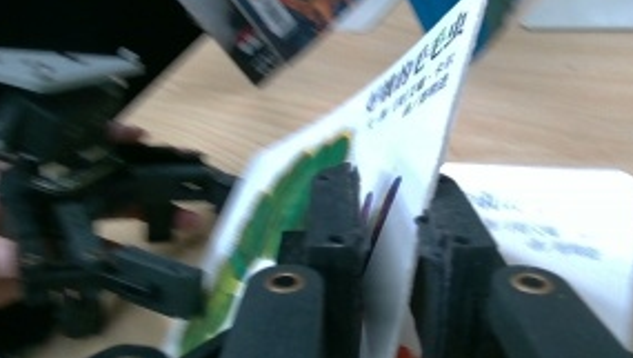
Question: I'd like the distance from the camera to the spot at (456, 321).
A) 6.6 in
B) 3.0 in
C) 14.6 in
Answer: B

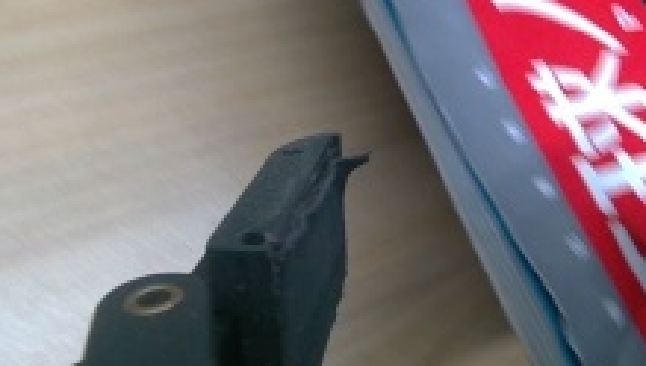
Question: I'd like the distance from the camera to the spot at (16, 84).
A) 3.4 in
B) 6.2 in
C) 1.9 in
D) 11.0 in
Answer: B

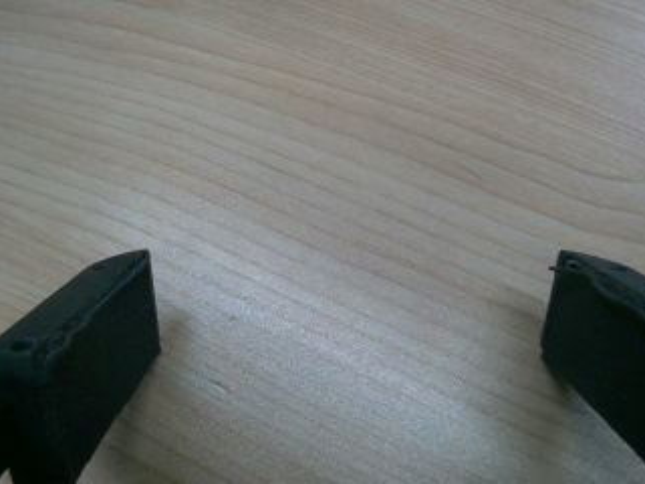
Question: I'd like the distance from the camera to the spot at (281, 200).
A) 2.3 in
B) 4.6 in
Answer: B

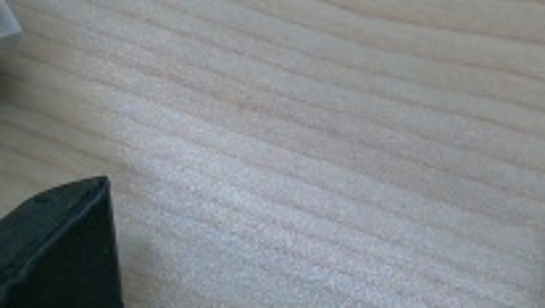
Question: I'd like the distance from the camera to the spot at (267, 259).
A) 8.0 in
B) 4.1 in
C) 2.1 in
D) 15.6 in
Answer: B

